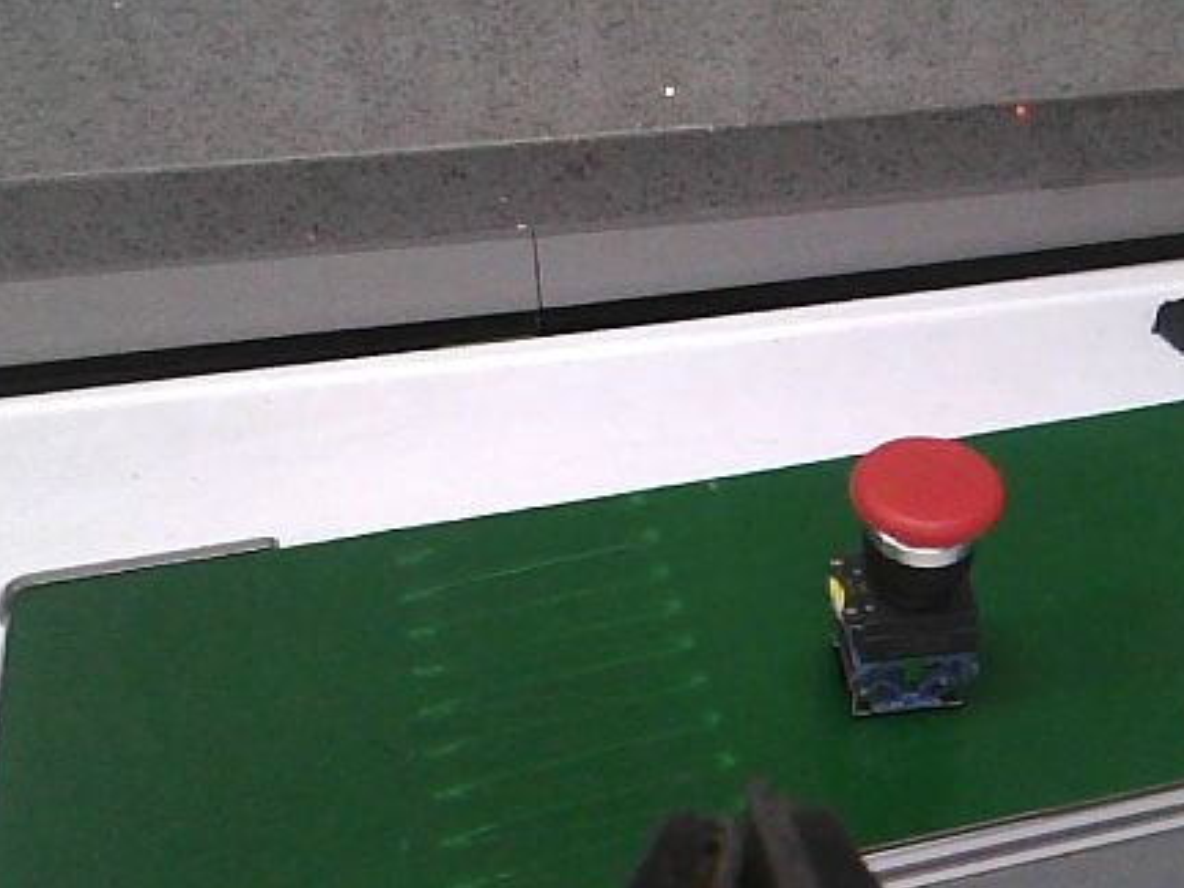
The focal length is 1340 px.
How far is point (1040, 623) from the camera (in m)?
0.399
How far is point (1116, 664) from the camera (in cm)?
38.9
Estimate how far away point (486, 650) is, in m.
0.388
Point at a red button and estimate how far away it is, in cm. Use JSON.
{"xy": [919, 489], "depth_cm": 32.8}
